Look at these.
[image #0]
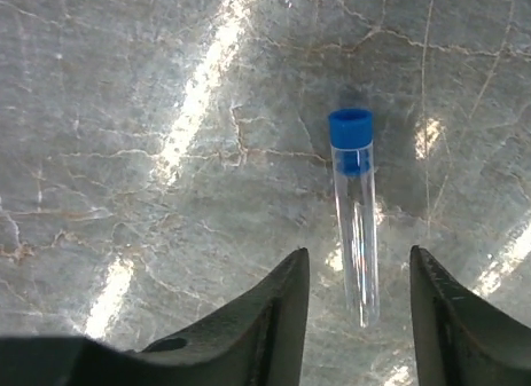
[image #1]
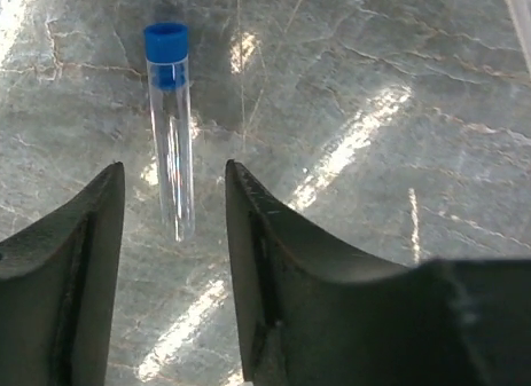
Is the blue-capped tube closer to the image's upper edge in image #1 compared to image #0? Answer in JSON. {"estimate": "yes"}
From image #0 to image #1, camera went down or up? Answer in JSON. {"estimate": "down"}
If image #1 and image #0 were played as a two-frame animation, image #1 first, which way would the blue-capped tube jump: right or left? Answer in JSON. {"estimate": "right"}
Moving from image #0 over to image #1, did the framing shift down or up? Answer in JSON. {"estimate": "down"}
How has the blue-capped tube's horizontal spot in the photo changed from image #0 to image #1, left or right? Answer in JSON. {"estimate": "left"}
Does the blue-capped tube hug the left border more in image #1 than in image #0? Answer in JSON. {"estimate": "yes"}
